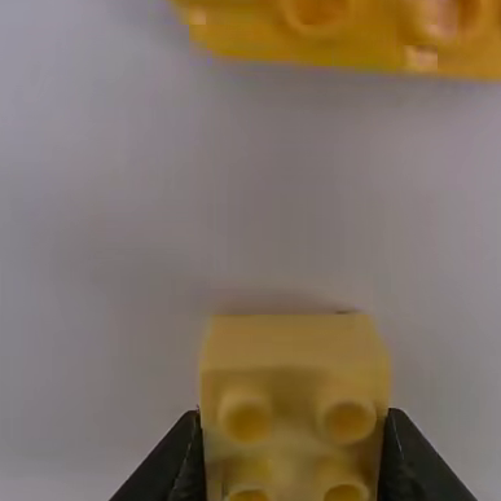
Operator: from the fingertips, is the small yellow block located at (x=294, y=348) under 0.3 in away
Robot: no
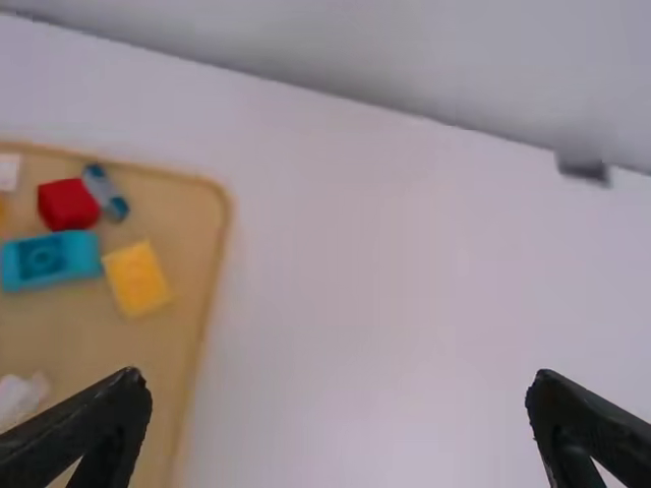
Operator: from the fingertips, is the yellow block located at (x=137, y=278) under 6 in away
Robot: no
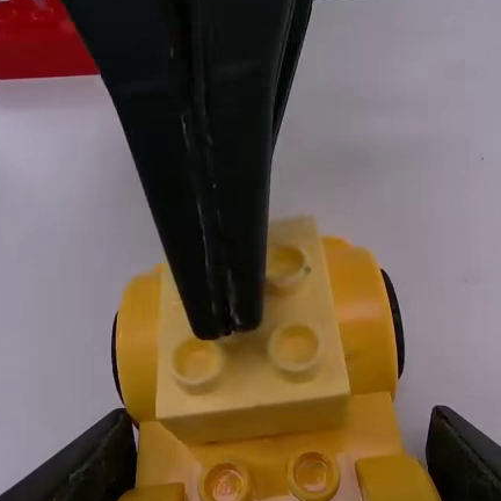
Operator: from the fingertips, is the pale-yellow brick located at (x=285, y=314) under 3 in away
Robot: yes
